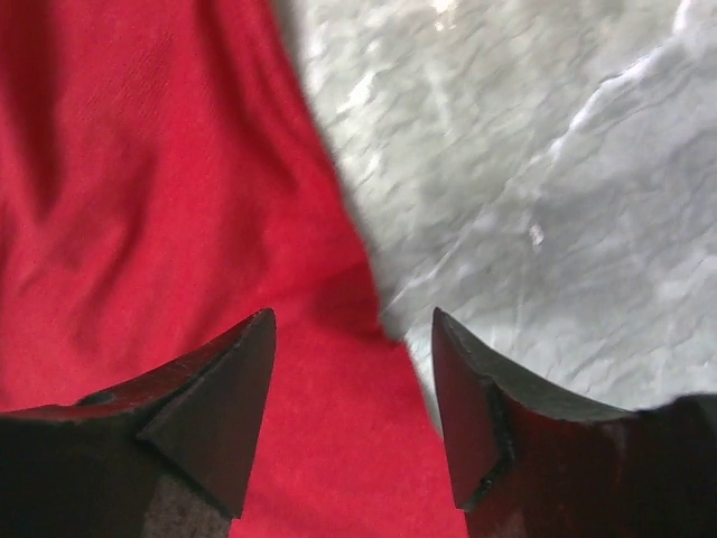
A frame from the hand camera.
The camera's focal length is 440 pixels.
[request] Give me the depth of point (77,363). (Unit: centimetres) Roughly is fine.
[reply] 20 centimetres from the camera.
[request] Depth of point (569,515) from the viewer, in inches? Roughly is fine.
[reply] Depth: 2 inches.
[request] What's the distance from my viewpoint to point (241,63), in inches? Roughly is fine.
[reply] Somewhere near 6 inches.
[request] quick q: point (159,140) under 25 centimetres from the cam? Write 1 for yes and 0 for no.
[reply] 1
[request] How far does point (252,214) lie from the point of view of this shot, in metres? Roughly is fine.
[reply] Estimated at 0.18 metres.
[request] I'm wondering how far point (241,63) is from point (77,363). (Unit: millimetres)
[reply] Just about 156 millimetres.
